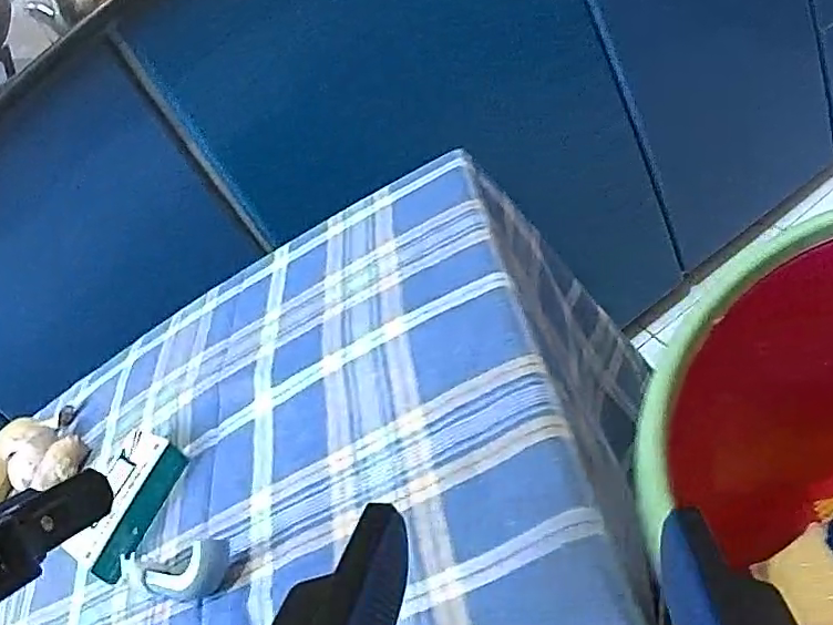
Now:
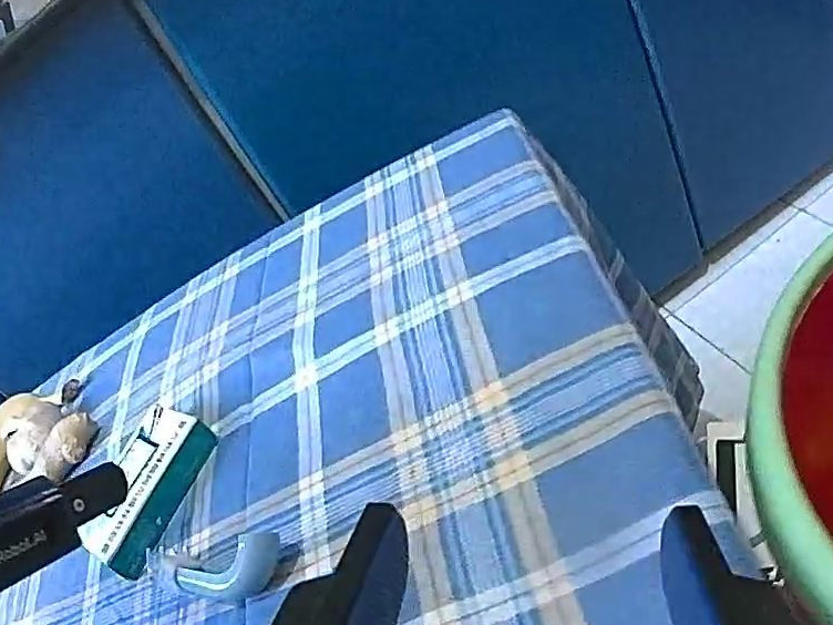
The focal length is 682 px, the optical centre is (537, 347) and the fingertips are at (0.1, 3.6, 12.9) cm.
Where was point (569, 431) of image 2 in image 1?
[473, 452]
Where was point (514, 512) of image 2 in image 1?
[421, 525]
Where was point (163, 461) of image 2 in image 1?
[139, 479]
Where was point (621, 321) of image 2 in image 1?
[529, 353]
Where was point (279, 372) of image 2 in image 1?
[242, 399]
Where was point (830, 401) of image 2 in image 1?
[745, 425]
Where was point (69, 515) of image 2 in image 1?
[29, 536]
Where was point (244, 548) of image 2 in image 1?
[201, 554]
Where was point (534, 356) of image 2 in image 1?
[451, 384]
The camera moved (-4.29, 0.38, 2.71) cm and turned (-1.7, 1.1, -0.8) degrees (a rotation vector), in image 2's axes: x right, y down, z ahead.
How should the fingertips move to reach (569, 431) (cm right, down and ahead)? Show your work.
In image 1: (473, 452)
Lens distortion: small
With the camera's turn undone = (473, 452) rotated by (1.7, -1.1, 0.8) degrees = (459, 431)
Parallax in x = 459 - 569 = -110 px
Pixels from centre = 459 - 537 = -78 px
Depth = (focal length * move right - pixels from centre * move ahead) / parallax = (682 * (-4.29) - (-78) * 2.71) / (-110) = (-2925.78 - (-211.38)) / (-110) = -2714.4 / (-110) = 24.7 cm
Right of the camera = (x - centre x) * depth / focal length = (569 - 537) * 24.7 / 682 = 1.2 cm
Down from the camera = (y - centre y) * depth / focal length = (431 - 347) * 24.7 / 682 = 3.0 cm
Offset = (right, down, depth) - fingertips = (1.2, 3.0, 24.7) - (0.1, 3.6, 12.9) = (1.1, -0.6, 11.8) cm
Between the fingers? no
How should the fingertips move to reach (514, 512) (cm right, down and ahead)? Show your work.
In image 1: (421, 525)
Lens distortion: small
With the camera's turn undone = (421, 525) rotated by (1.7, -1.1, 0.8) degrees = (406, 502)
Parallax in x = 406 - 514 = -108 px
Pixels from centre = 406 - 537 = -131 px
Depth = (focal length * move right - pixels from centre * move ahead) / parallax = (682 * (-4.29) - (-131) * 2.71) / (-108) = (-2925.78 - (-355.01)) / (-108) = -2570.77 / (-108) = 23.8 cm
Right of the camera = (x - centre x) * depth / focal length = (514 - 537) * 23.8 / 682 = -0.8 cm
Down from the camera = (y - centre y) * depth / focal length = (512 - 347) * 23.8 / 682 = 5.8 cm
Offset = (right, down, depth) - fingertips = (-0.8, 5.8, 23.8) - (0.1, 3.6, 12.9) = (-0.9, 2.2, 10.9) cm
Between the fingers? no
